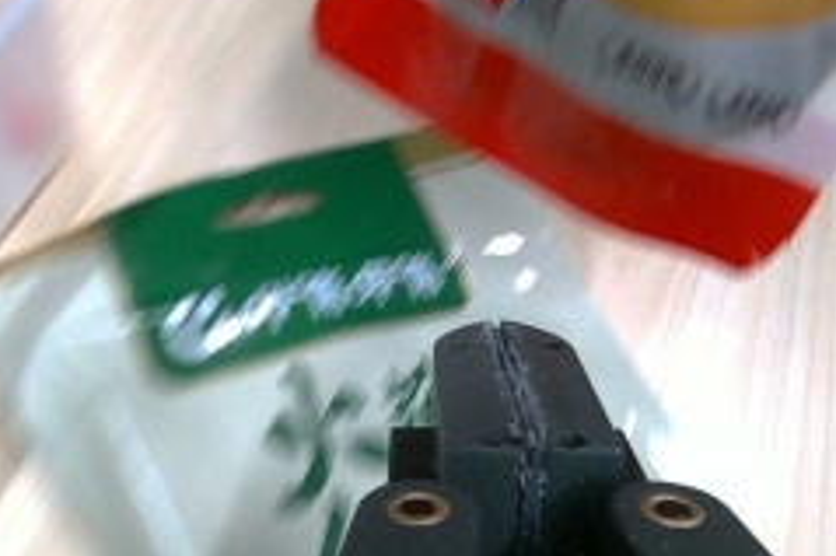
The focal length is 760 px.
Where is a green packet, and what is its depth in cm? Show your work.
Pixel: (204, 340)
Edge pixels: (43, 470), (574, 272)
Size in the image = √((574 - 43)² + (470 - 272)²) = 567 px
Real size ≈ 12.3 cm
Distance = focal length × real size / size in the image = 760 × 12.3 / 567 = 16.5 cm
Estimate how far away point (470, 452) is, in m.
0.074
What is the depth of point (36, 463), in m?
0.145
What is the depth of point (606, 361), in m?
0.174
